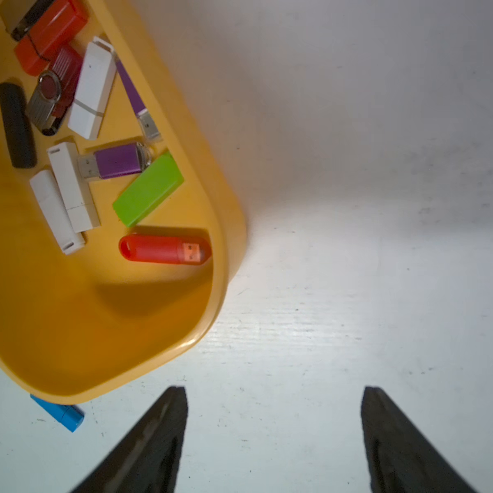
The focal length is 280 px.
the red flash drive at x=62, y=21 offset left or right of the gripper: left 0.123 m
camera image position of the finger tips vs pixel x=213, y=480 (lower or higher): higher
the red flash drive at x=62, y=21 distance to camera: 0.165 m
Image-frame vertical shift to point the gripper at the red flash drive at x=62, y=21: up
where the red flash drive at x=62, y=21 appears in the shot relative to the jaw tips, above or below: above
